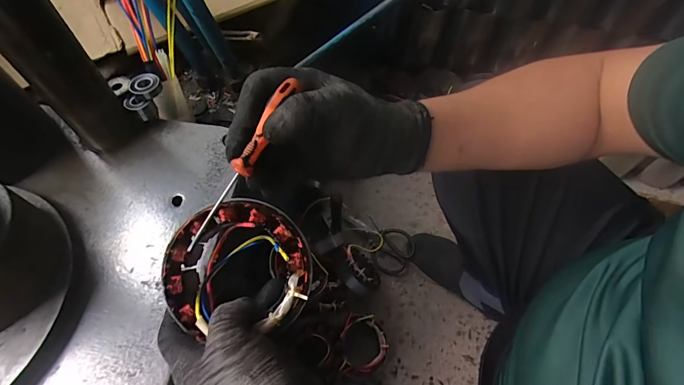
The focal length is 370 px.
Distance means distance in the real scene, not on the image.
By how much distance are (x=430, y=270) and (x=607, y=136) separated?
52.8cm

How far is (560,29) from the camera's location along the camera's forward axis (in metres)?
0.895

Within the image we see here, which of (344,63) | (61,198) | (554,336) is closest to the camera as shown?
(554,336)

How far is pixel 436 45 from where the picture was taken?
1.023 m

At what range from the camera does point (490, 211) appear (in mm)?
467

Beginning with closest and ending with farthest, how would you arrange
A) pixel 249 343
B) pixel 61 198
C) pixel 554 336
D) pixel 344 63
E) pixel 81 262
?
pixel 249 343 < pixel 554 336 < pixel 81 262 < pixel 61 198 < pixel 344 63

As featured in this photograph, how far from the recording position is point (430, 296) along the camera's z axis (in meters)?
0.838

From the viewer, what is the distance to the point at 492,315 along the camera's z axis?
775mm

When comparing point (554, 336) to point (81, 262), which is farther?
point (81, 262)

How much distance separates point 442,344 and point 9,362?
0.707m

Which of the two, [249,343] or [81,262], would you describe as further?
[81,262]

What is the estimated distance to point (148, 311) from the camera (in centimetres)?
36.5

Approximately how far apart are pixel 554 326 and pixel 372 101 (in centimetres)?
25.9

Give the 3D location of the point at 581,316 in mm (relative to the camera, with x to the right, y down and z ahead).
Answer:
(205, 106, 313)

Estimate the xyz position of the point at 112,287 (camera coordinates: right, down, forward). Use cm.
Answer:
(-23.7, 9.8, 37.8)

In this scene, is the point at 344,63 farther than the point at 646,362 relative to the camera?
Yes

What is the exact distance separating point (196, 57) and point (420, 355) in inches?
27.97

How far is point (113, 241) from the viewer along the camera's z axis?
405mm

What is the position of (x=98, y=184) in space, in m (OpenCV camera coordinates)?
(-0.296, -0.010, 0.445)

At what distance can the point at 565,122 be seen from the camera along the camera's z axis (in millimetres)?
359

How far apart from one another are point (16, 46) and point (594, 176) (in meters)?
0.613

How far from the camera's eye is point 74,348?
0.348m

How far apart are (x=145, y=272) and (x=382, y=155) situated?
10.99 inches
